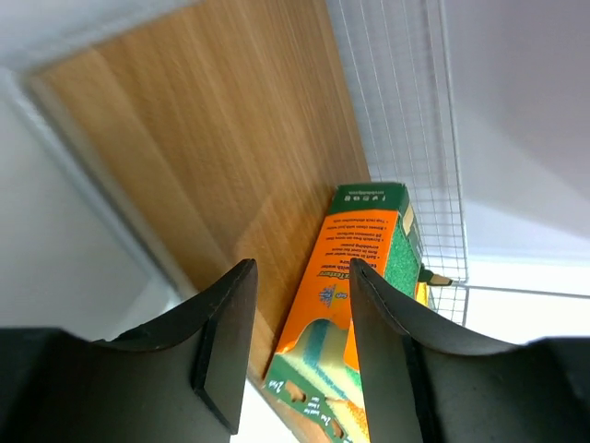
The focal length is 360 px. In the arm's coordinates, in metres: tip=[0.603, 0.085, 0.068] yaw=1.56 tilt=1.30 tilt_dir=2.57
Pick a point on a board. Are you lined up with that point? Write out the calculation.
Board: at (212, 158)
Going straight down, the gripper lands at: (254, 267)
Gap right in the image ~ -0.029 m
Gap up in the image ~ 0.043 m
Image right, in the arm's axes = (cos(yaw), sin(yaw)) = (cos(1.56), sin(1.56)) = (0.011, 1.000)
Image up, in the arm's axes = (-sin(yaw), cos(yaw)) = (-1.000, 0.011)
Move = gap right * image right + gap up * image up = -0.029 * (0.011, 1.000) + 0.043 * (-1.000, 0.011) = (-0.043, -0.029) m
New position = tip + move = (0.603, 0.085) + (-0.043, -0.029) = (0.560, 0.056) m
Distance to move = sqrt((-0.043)**2 + (-0.029)**2) = 0.052 m
Lined up (within 0.02 m)? 0.052 >= 0.02, so no
